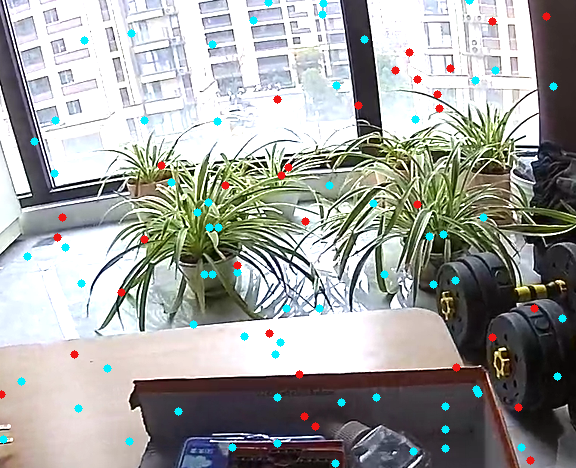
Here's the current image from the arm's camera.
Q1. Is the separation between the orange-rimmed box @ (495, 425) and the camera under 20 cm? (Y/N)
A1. N.

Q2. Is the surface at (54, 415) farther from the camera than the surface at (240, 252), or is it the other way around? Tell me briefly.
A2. The surface at (240, 252), by depth.

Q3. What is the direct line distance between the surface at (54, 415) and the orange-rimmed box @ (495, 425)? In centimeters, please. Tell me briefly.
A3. 32.0 cm or so.

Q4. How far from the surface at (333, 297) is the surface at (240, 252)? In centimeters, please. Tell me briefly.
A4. Straight line: 23.5 cm.

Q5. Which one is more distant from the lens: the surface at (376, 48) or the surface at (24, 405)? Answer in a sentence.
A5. That's the surface at (376, 48).

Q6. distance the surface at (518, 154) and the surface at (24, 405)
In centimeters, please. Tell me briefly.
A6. Approximately 145.8 cm.

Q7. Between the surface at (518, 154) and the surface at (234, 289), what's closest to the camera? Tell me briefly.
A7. Closer: the surface at (234, 289)

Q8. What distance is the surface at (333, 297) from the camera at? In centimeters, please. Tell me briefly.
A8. 119.3 cm or so.

